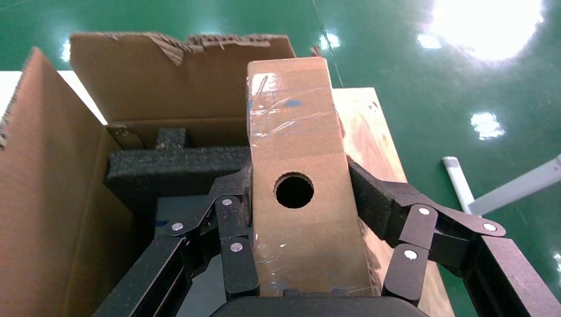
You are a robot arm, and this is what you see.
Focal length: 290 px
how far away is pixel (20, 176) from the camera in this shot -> around 0.266 m
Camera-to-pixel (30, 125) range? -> around 0.283 m
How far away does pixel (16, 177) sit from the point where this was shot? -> around 0.262 m
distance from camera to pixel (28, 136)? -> around 0.280 m
